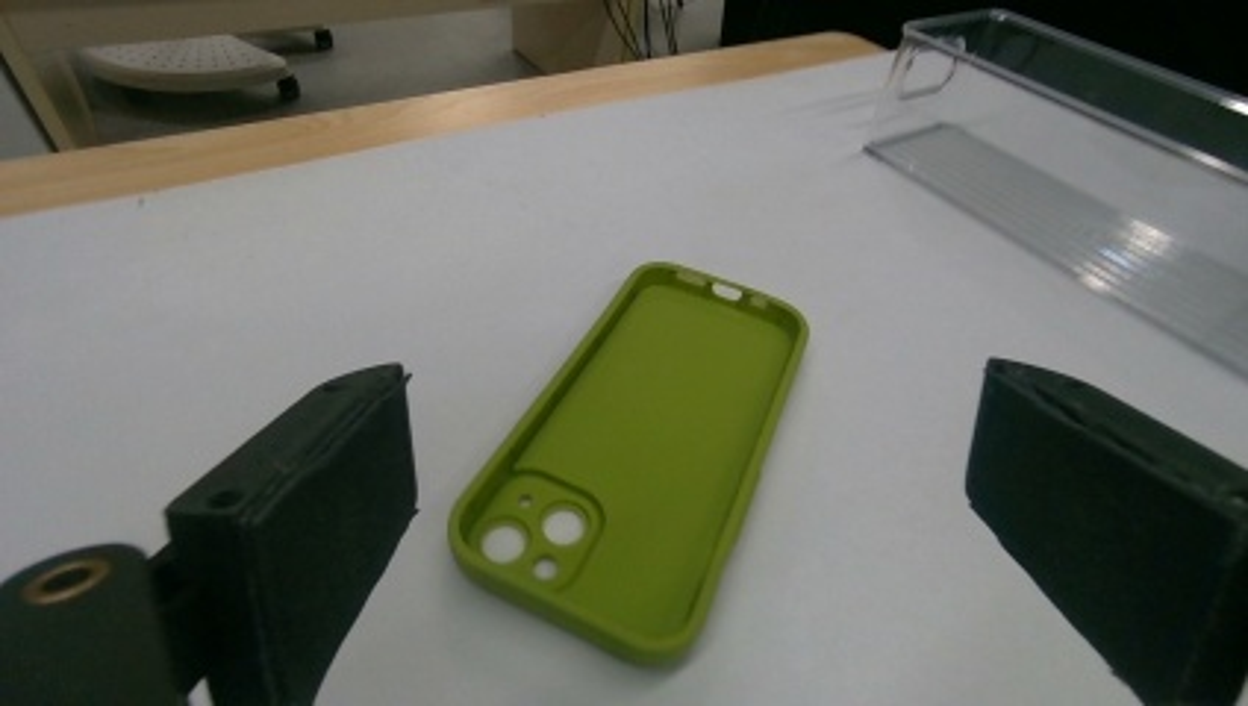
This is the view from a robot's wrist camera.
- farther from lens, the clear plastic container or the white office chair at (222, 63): the white office chair
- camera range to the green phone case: 19.9 cm
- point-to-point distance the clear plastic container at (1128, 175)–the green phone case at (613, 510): 28.4 cm
